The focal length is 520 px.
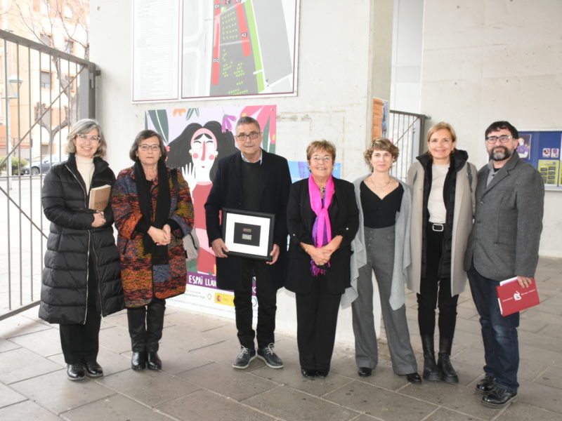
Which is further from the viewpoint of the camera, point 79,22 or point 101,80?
point 79,22

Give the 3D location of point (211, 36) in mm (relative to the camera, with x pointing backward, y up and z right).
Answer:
(-5125, 1733, -687)

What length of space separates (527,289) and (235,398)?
203 centimetres

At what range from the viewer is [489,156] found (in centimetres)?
354

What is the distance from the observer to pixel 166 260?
3.84 m

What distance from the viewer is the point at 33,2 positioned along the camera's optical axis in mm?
15164

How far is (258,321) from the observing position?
13.4 ft

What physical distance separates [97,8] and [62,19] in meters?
9.06

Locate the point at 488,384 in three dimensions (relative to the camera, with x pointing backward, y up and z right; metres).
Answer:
(-3.59, -1.21, 1.44)

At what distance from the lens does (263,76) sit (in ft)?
15.9

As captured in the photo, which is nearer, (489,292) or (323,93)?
(489,292)

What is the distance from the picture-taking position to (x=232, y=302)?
525cm

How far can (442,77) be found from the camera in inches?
392

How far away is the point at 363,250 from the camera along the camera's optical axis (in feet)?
12.2

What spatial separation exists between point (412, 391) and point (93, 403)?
2.15 m

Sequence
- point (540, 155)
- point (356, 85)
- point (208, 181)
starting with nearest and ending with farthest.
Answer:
point (356, 85) < point (208, 181) < point (540, 155)

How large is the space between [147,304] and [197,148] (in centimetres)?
204

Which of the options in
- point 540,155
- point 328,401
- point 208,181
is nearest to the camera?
point 328,401

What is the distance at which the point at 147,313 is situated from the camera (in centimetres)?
392

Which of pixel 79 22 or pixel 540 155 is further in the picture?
pixel 79 22

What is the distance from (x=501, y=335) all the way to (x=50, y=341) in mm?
3662

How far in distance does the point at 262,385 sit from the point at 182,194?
153cm

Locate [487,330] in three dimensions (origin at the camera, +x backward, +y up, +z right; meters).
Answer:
(-3.58, -0.83, 1.43)
